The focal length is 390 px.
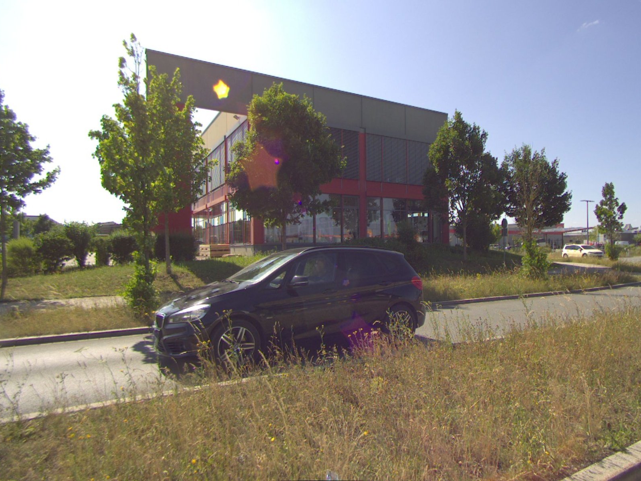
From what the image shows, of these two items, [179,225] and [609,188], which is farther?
[609,188]

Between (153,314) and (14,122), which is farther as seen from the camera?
(14,122)

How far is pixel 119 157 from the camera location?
845 cm

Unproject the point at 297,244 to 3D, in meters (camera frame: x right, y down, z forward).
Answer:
(-1.51, 0.24, 26.60)

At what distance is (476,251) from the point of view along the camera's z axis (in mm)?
29690

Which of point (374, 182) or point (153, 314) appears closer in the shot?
point (153, 314)

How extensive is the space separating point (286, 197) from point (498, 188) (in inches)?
769

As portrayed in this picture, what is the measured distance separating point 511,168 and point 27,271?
3098 cm

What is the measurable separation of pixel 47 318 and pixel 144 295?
1.90 metres

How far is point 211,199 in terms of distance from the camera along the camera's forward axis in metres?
33.8

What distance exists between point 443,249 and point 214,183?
19.1 m

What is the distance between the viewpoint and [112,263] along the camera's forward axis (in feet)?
57.4

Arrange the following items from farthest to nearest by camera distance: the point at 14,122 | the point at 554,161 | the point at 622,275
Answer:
the point at 554,161
the point at 622,275
the point at 14,122

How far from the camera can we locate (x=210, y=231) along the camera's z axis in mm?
34696

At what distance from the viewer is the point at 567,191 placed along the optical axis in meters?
28.1

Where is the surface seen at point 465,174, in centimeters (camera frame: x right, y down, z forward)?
(869, -378, 2361)

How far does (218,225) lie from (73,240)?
14.1 metres

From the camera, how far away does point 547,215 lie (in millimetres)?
27751

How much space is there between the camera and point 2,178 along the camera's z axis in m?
14.2

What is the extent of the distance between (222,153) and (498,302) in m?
24.6

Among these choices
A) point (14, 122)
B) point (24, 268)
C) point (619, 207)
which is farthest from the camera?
point (619, 207)

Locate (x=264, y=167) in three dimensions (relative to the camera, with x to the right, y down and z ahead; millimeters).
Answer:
(-2318, -2909, 16427)

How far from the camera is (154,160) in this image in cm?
940
